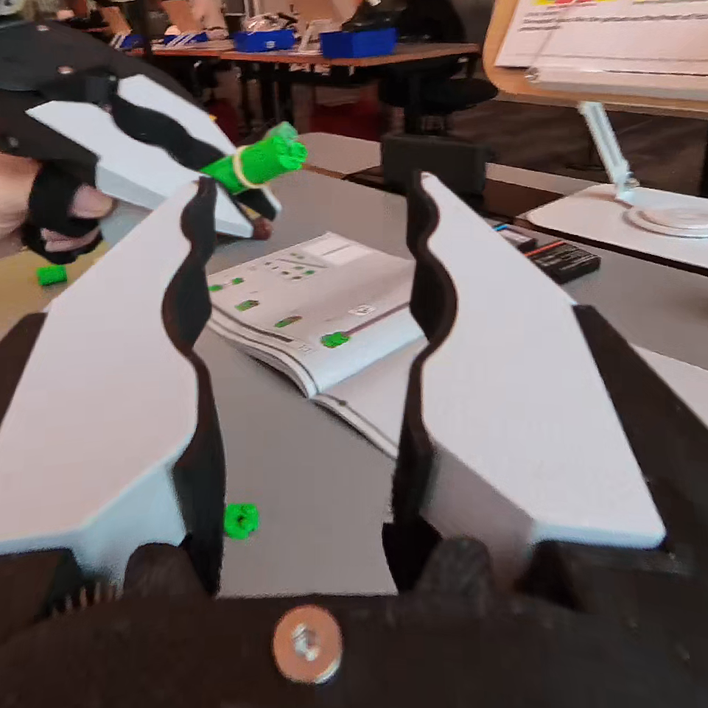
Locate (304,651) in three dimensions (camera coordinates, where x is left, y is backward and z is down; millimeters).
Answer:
(5, -59, 25)

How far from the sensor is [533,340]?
0.294 ft

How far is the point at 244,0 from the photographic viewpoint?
393.4 centimetres

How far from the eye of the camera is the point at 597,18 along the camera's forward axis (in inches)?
17.55

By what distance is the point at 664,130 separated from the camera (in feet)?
12.941

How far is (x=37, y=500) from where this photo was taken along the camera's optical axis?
0.068 m

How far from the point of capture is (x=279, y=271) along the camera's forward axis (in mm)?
493

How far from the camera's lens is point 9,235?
0.921 feet

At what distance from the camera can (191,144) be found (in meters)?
0.244

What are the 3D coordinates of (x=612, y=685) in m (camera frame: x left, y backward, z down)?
(-0.020, -0.056, 0.025)

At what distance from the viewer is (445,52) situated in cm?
243.7

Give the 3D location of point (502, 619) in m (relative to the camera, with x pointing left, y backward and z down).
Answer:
(-0.012, -0.059, 0.022)
